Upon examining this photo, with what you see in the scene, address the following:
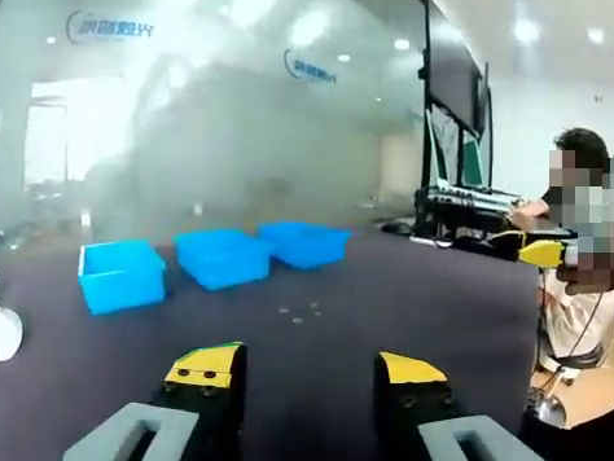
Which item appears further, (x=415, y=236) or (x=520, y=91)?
(x=520, y=91)

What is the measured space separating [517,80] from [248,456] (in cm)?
405.9

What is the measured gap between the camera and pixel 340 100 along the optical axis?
3.019 ft

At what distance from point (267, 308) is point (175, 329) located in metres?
0.116

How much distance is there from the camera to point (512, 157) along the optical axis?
2.739 meters

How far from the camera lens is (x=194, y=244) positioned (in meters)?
0.478

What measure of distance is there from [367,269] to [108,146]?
596 millimetres

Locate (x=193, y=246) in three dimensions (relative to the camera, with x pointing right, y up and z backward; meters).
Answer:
(-0.209, -0.029, -0.476)

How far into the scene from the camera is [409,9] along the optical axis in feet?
3.878

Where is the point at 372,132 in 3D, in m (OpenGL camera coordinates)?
(0.274, 0.413, -1.089)

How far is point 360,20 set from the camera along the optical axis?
0.917m

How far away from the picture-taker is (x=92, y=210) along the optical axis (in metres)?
0.465

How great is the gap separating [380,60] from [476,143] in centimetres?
65.3

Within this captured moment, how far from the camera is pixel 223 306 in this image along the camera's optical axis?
12.88 inches

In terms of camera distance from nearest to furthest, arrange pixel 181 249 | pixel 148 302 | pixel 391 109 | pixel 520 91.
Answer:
pixel 148 302, pixel 181 249, pixel 391 109, pixel 520 91

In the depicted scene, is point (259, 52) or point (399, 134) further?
point (399, 134)

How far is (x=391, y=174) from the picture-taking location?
1248 millimetres

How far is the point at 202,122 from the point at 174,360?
570 mm

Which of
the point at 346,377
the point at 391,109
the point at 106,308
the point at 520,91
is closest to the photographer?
the point at 346,377

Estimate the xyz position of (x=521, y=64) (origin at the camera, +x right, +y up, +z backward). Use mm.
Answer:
(2443, 1929, -1980)

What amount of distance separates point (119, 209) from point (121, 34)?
0.415 m

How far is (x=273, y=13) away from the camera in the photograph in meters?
0.652

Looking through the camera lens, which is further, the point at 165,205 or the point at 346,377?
the point at 165,205
